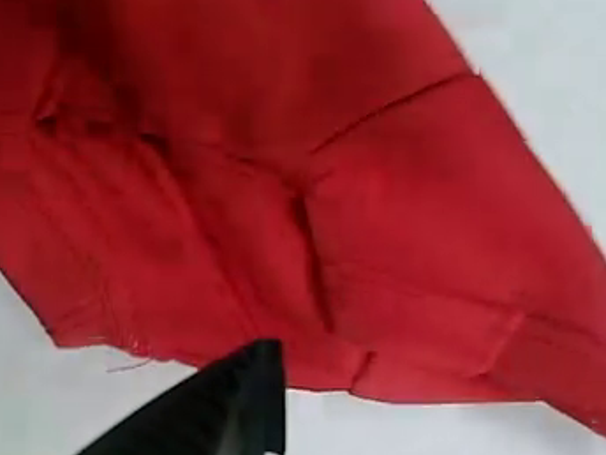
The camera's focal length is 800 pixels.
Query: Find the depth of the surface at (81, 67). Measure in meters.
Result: 0.165 m
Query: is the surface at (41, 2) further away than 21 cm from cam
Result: no
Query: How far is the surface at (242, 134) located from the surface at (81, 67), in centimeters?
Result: 3.5 cm
